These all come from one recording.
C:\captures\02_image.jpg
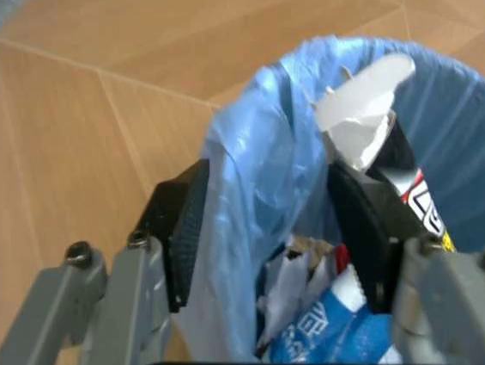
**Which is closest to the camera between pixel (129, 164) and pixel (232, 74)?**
pixel (129, 164)

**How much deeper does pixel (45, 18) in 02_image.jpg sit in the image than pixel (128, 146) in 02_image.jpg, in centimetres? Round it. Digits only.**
10

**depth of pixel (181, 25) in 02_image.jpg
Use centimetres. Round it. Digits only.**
57

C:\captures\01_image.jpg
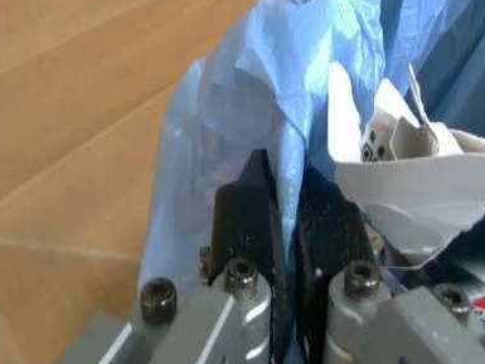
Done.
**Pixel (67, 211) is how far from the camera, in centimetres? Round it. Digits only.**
48

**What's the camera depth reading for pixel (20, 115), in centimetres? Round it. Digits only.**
52

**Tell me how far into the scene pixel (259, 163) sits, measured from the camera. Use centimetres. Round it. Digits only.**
13

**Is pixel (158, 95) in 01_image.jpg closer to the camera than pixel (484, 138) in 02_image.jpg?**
No.

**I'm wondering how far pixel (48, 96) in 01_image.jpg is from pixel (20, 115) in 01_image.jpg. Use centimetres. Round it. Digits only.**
4

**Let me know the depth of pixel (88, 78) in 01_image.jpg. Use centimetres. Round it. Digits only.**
57

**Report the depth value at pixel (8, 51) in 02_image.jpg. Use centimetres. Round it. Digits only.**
49

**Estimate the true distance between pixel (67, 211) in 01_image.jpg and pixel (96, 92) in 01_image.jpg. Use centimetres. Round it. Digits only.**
14

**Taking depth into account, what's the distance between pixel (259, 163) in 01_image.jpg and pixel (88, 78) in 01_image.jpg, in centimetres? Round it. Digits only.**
50

